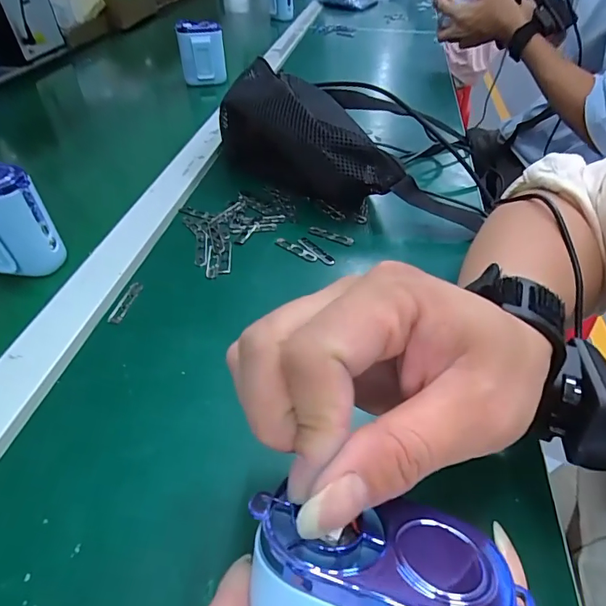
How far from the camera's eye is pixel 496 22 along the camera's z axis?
74.8 cm

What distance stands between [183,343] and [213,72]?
0.554 m

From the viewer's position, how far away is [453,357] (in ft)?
0.426

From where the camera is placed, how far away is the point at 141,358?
0.922ft

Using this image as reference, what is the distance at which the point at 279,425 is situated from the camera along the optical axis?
126mm

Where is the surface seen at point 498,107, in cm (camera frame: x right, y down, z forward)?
(47.8, -48.0, 102.3)

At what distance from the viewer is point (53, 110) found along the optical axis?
2.647 feet

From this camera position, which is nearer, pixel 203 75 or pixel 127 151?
pixel 203 75

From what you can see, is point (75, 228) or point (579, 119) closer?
point (579, 119)

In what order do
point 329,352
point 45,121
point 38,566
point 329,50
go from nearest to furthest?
point 329,352 < point 38,566 < point 45,121 < point 329,50

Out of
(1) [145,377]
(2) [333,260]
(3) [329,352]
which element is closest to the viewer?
(3) [329,352]

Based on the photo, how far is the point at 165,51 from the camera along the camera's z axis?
3.517 ft

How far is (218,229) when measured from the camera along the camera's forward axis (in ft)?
1.263

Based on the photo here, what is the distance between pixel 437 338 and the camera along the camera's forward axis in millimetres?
130

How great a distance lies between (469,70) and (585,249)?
1.695 meters

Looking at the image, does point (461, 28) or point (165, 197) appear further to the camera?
point (461, 28)

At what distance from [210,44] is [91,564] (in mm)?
686

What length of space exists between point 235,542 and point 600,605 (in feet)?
0.517

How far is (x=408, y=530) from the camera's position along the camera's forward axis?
116mm

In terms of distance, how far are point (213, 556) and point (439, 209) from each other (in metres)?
0.328

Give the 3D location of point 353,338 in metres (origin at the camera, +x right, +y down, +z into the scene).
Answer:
(0.014, 0.010, 0.119)

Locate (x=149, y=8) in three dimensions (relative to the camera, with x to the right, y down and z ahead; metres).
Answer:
(-0.419, -0.801, 1.136)

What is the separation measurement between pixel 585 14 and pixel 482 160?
25.9 centimetres
